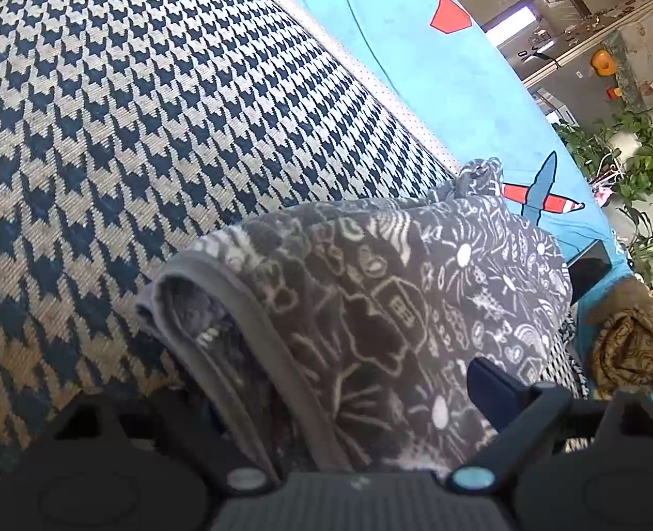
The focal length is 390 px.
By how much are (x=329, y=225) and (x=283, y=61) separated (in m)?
0.237

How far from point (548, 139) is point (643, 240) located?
1.023 metres

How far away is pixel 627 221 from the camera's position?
117.0cm

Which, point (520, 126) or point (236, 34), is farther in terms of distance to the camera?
point (520, 126)

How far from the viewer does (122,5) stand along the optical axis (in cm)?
21.0

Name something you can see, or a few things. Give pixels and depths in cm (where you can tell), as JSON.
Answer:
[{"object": "blue sheet", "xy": [418, 47], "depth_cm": 43.5}, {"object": "cushion", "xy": [119, 115], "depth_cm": 17.5}, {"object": "fleece", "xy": [392, 290]}]

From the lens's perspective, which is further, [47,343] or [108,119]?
[108,119]

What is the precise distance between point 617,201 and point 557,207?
3.710 feet

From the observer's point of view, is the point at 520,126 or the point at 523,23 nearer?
the point at 520,126

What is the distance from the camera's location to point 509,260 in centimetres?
32.5

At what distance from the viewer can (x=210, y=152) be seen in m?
0.212

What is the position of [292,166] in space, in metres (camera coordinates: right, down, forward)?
(-0.024, -0.068, 0.260)

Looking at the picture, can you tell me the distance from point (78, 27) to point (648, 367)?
71.9cm

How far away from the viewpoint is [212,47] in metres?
0.258

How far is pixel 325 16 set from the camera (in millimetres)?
415

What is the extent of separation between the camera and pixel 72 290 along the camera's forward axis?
0.121 meters

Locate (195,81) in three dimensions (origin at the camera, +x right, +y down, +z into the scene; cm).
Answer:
(-9.1, -12.4, 23.0)

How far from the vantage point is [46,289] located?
0.113m
